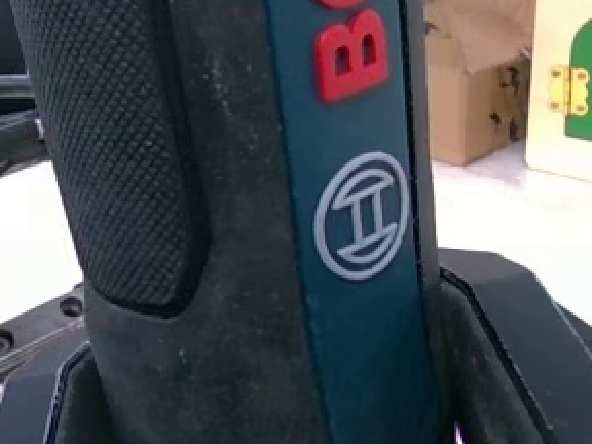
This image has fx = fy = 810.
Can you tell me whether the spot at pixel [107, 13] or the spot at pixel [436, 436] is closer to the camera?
The spot at pixel [107, 13].
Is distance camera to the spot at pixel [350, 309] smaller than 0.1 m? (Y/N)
Y.
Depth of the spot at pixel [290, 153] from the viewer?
Roughly 0.063 m.
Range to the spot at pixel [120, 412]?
Roughly 0.078 m.
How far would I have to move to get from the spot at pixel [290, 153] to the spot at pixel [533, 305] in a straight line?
Roughly 0.029 m.
